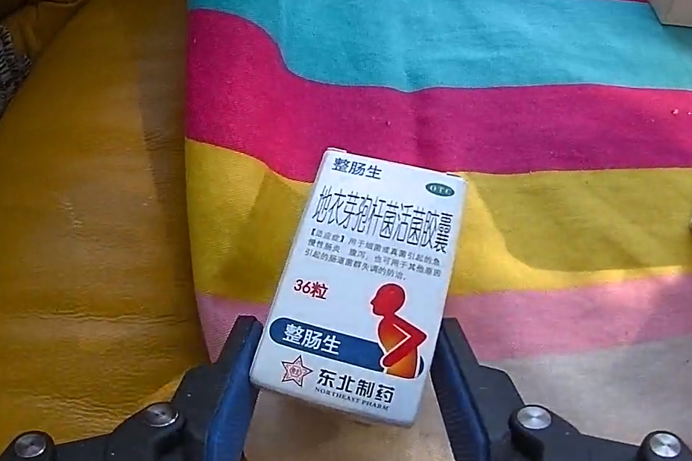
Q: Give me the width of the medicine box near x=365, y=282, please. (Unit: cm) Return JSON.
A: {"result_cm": 3.9}
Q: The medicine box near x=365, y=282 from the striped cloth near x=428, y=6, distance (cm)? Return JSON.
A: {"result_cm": 15.7}
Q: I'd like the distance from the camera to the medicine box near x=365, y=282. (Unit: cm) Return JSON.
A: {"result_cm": 10.6}
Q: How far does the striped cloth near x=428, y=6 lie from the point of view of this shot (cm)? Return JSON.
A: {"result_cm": 20.6}
